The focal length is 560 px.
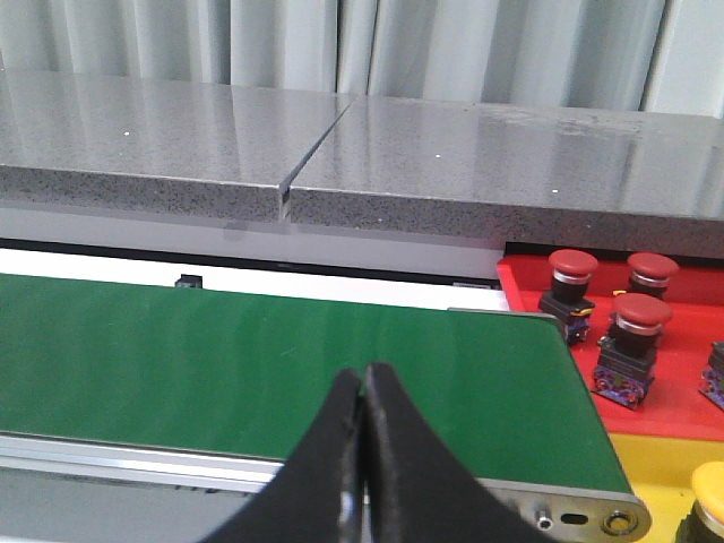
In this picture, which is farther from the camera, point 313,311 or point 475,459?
point 313,311

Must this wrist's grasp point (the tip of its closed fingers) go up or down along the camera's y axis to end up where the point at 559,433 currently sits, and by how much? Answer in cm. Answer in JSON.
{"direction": "down", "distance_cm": 5.6}

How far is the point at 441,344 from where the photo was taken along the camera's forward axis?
0.348m

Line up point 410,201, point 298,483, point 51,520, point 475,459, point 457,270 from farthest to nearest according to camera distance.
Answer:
point 457,270 > point 410,201 > point 51,520 > point 475,459 > point 298,483

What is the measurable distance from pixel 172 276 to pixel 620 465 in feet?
1.435

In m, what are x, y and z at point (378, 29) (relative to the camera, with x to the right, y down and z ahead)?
(0.037, -0.430, 1.053)

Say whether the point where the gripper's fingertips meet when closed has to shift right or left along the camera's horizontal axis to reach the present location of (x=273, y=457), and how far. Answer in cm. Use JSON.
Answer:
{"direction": "left", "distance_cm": 4.2}

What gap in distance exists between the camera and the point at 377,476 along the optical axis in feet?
0.268

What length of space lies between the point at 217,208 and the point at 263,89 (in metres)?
0.601

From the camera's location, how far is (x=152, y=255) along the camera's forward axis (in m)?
0.598

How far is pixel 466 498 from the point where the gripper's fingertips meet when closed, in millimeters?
50

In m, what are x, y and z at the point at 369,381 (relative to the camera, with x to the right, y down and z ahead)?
(0.002, 0.023, 0.103)

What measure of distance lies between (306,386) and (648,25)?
1013 mm

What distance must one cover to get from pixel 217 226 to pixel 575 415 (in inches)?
15.65

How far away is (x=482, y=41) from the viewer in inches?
41.52

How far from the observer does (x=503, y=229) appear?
530 mm

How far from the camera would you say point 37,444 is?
263 millimetres

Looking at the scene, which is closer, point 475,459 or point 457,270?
point 475,459

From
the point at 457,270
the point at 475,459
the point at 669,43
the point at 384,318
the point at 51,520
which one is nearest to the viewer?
the point at 475,459

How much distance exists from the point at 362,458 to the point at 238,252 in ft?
1.701

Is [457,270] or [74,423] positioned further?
[457,270]

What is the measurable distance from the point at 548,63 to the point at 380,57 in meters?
0.319

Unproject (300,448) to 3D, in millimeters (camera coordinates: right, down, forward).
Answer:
(-9, 28, 82)

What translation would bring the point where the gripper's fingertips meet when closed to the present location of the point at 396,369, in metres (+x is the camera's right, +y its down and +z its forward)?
(0.019, 0.032, 0.207)

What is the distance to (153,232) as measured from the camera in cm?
58.6

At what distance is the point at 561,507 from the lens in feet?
0.815

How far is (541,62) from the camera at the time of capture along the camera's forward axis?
107.2cm
